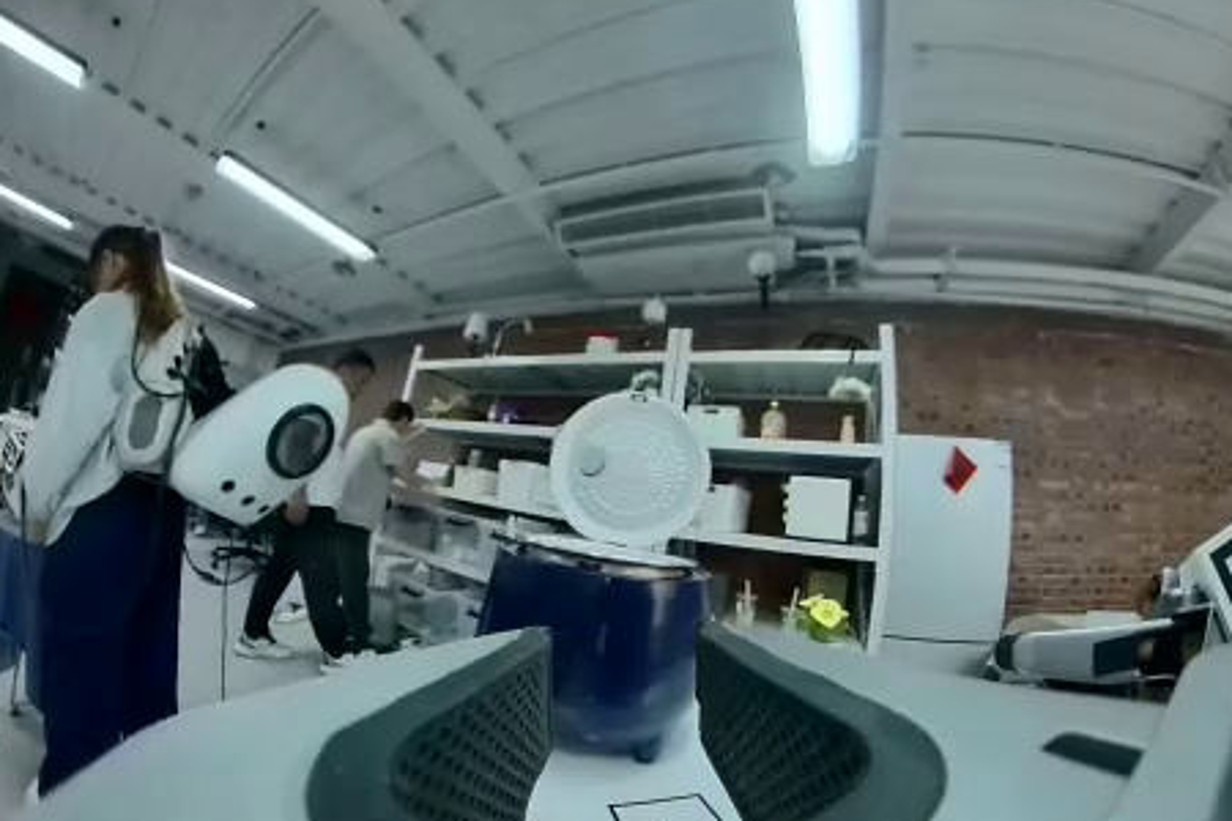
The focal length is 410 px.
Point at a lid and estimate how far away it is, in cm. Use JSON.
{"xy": [625, 466], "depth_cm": 68.8}
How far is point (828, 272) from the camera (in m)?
2.076
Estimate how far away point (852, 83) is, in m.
1.026
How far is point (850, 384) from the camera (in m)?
1.585
